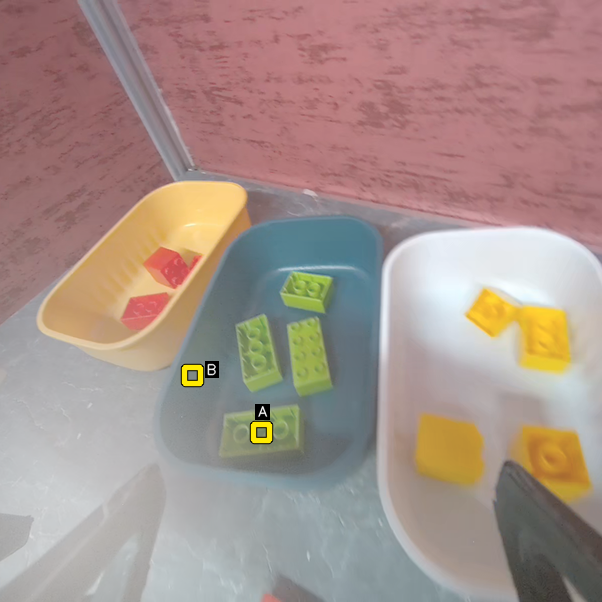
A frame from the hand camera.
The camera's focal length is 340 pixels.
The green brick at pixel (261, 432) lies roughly 197 mm from the fingertips.
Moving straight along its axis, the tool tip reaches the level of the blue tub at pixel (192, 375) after 168 mm.
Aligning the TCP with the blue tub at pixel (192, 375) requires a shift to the left.
